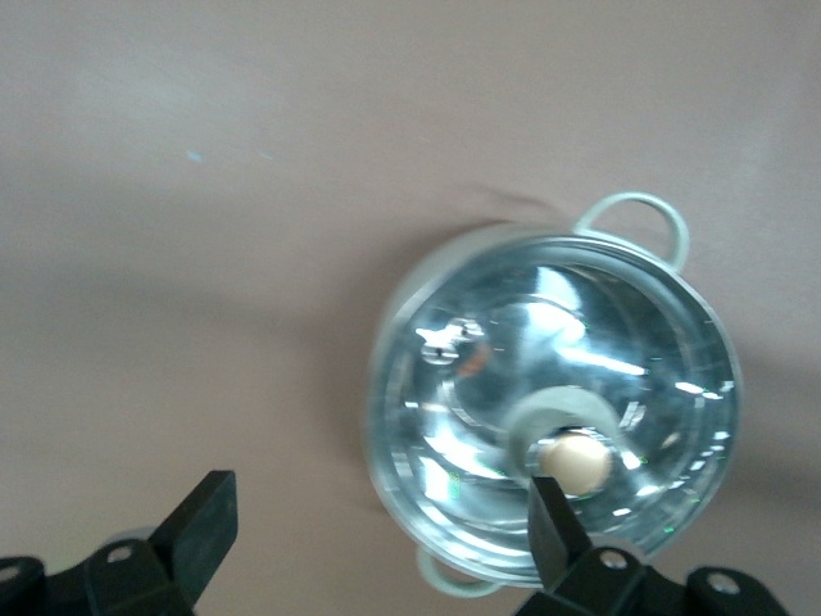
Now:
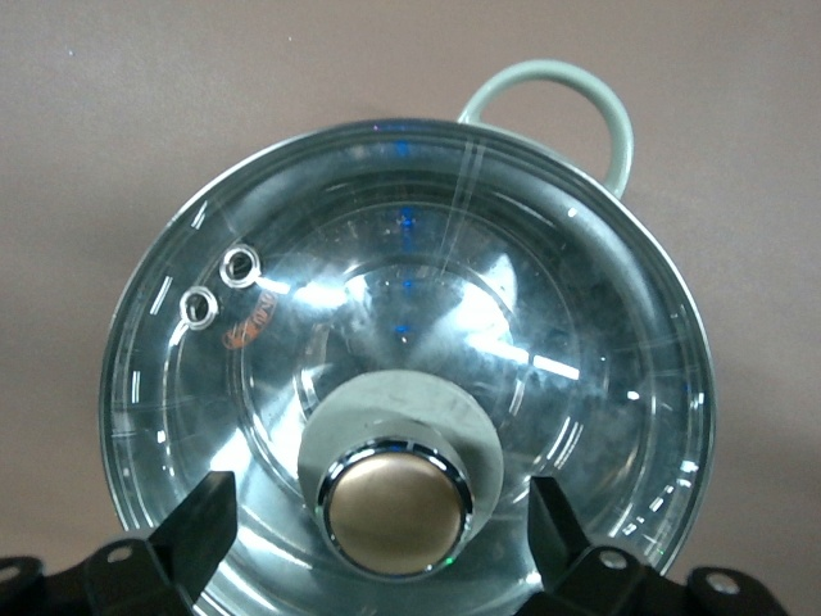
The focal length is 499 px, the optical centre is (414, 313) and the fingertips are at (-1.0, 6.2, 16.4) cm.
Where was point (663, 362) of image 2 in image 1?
[700, 360]
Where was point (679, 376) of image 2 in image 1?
[711, 369]
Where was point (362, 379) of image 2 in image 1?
[543, 392]
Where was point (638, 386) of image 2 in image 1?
[682, 378]
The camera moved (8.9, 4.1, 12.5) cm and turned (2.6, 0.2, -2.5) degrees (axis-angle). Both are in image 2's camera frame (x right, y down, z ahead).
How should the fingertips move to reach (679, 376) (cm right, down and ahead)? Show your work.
In image 1: (711, 369)
Lens distortion: small, but there's too little parallax to triangulate reliably
Depth ≈ 19.1 cm
Right of the camera = (x - centre x) · depth / focal length = (679 - 414) · 19.1 / 499 = 10.1 cm
Down from the camera = (y - centre y) · depth / focal length = (376 - 313) · 19.1 / 499 = 2.4 cm
Offset = (right, down, depth) - fingertips = (10.1, 2.4, 19.1) - (-1.0, 6.2, 16.4) = (11.1, -3.8, 2.7) cm
Between the fingers? no
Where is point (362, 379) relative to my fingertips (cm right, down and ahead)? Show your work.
In image 1: (543, 392)
Lens distortion: small
Without the rotation = (543, 392) rotated by (-2.6, -0.2, 2.5) degrees = (538, 421)
Parallax in x = 538 - 362 = 176 px
Pixels from centre = 538 - 414 = 124 px
Depth = (focal length · move right - pixels from centre · move ahead) / parallax = (499 · 8.9 - 124 · 12.5) / 176 = (4441.1 - 1550) / 176 = 2891.1 / 176 = 16.4 cm
Right of the camera = (x - centre x) · depth / focal length = (362 - 414) · 16.4 / 499 = -1.7 cm
Down from the camera = (y - centre y) · depth / focal length = (379 - 313) · 16.4 / 499 = 2.2 cm
Offset = (right, down, depth) - fingertips = (-1.7, 2.2, 16.4) - (-1.0, 6.2, 16.4) = (-0.7, -4.0, 0.0) cm
Between the fingers? no
